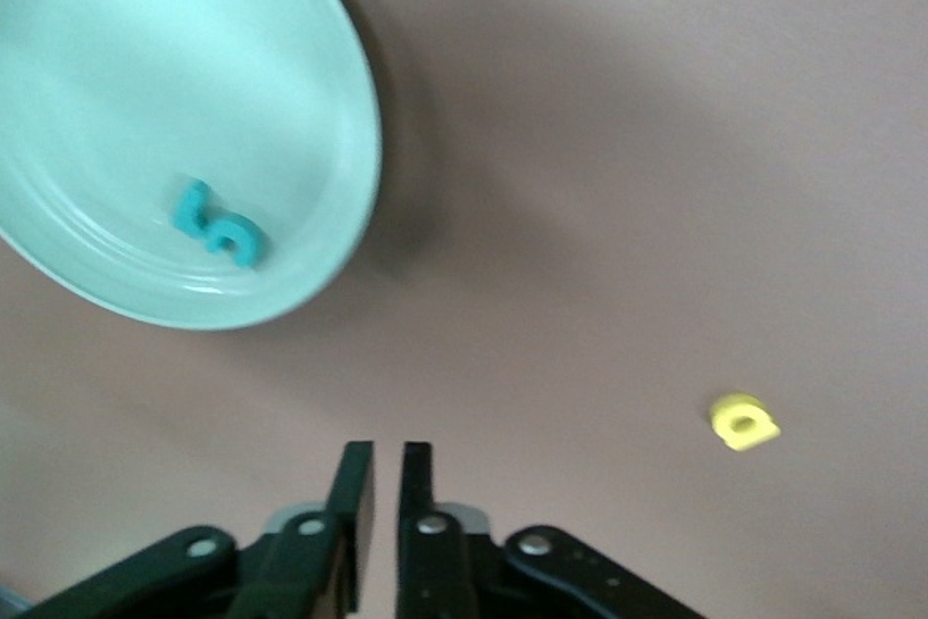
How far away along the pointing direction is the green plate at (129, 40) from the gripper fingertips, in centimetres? 10.2 centimetres
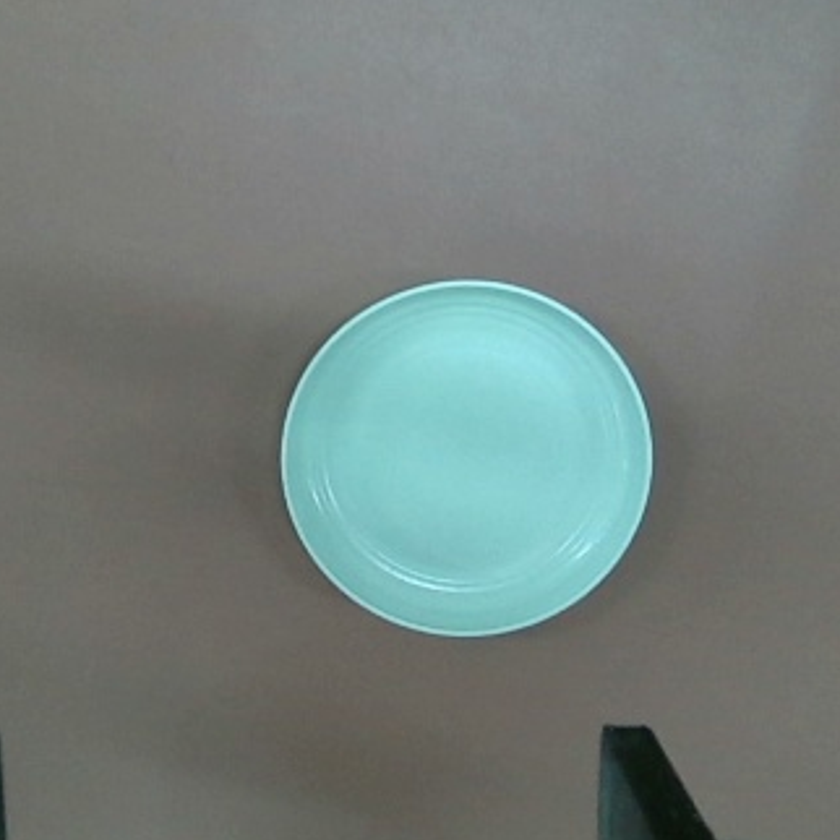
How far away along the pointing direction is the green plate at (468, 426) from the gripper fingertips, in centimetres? 39.5 centimetres
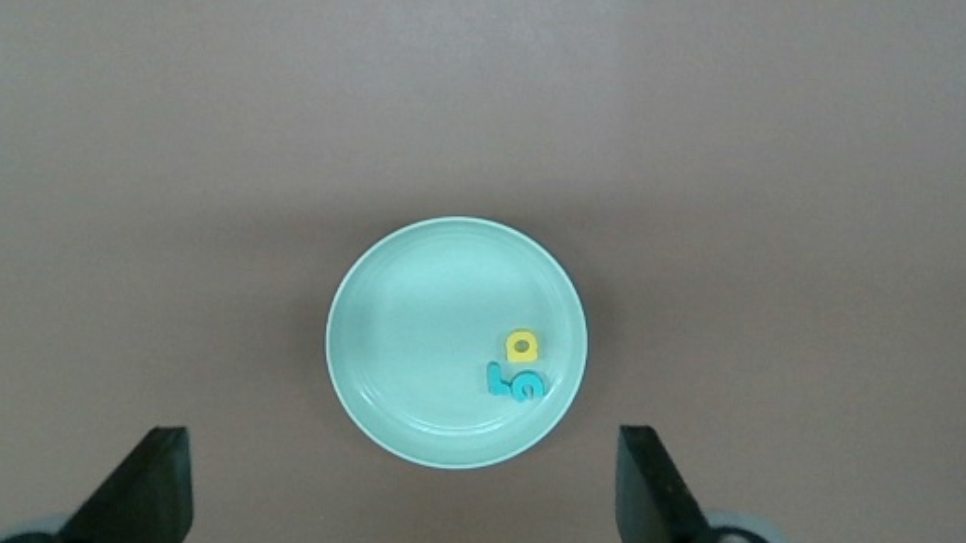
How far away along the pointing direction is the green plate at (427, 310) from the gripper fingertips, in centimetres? 39.5 centimetres
